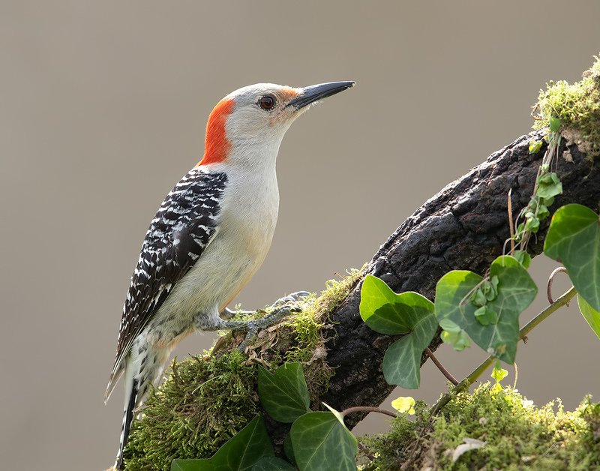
Tell me: pixel <121, 373> or pixel <216, 401>, which is nearer the camera? Tell me briefly. Pixel <216, 401> is in front.
What's the distance from my viewpoint to the curved branch at <444, 250> in cm? Tell me briefly. It's 43.8 centimeters away.
100 centimeters: is pixel <316, 95> farther than that from the camera? Reply YES or NO. NO
Give me the depth of pixel <222, 164>. (Unit: cm) Tell me briefly. 60.7 centimeters or so.
